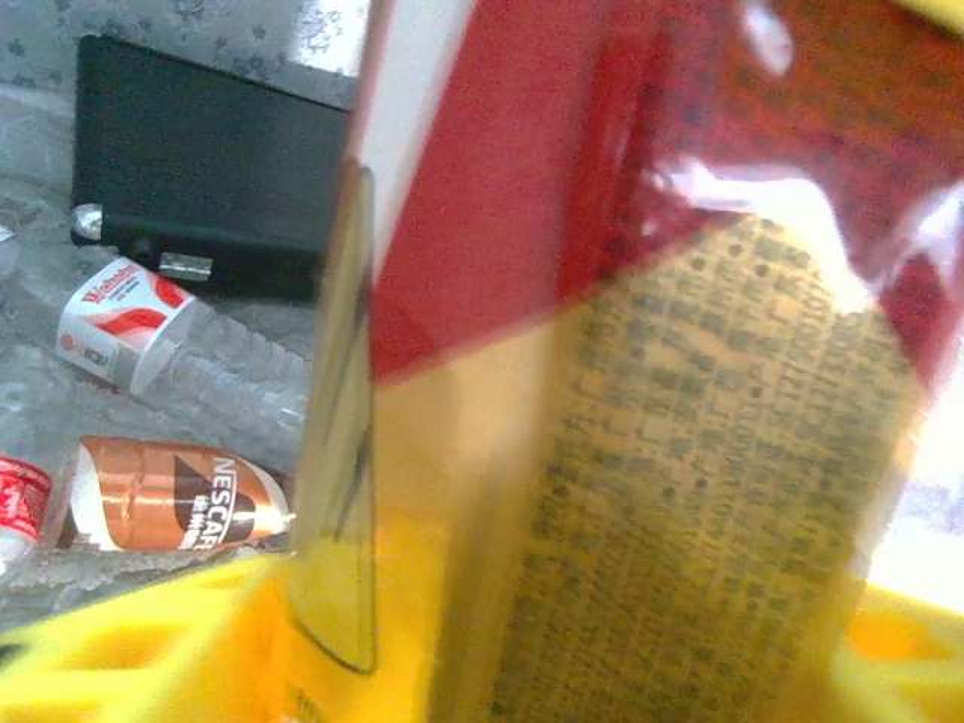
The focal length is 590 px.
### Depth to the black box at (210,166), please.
about 16.8 in

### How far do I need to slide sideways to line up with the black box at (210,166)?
left: 8.2 in

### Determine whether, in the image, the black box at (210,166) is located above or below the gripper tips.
above

